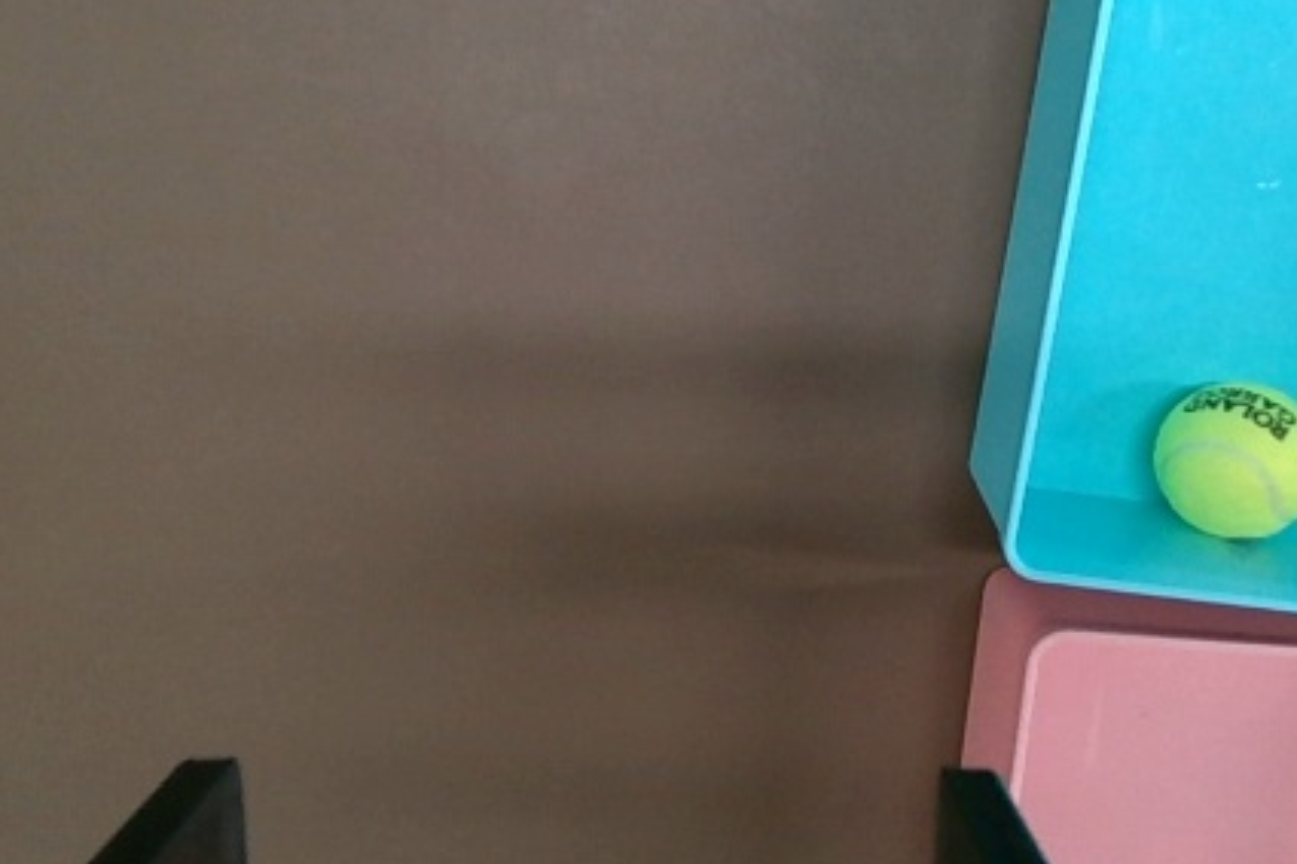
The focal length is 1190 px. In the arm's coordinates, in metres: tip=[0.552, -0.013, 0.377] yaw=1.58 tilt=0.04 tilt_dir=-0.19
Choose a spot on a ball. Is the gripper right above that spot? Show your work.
Ball: at (1240, 462)
Where the gripper would land: (654, 370)
Offset right in the image: about 0.243 m
Offset up in the image: about -0.032 m
Image right, in the arm's axes = (cos(yaw), sin(yaw)) = (cos(1.58), sin(1.58)) = (-0.009, 1.000)
Image up, in the arm's axes = (-sin(yaw), cos(yaw)) = (-1.000, -0.009)
Move = offset right * image right + offset up * image up = 0.243 * (-0.009, 1.000) + (-0.032) * (-1.000, -0.009) = (0.030, 0.243) m
Goal = tip + move = (0.552, -0.013) + (0.030, 0.243) = (0.582, 0.230) m
Distance to move = sqrt(0.030^2 + 0.243^2) = 0.245 m
Lined up (within 0.02 m)? 0.245 >= 0.02, so no
